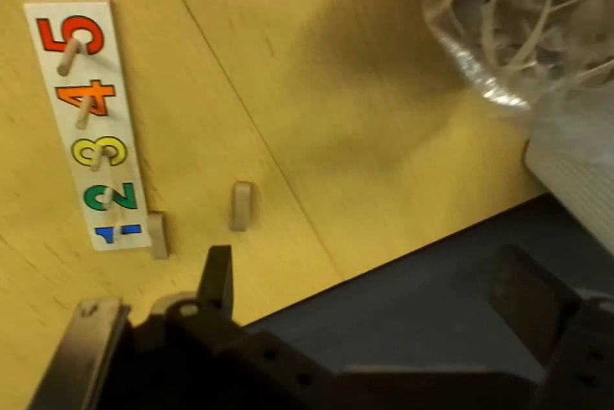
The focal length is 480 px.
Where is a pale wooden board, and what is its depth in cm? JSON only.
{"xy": [396, 151], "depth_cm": 43.2}
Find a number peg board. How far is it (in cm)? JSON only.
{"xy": [87, 93], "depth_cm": 34.3}
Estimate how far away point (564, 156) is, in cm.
40.2
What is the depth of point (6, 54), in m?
0.328
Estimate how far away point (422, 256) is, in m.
0.521
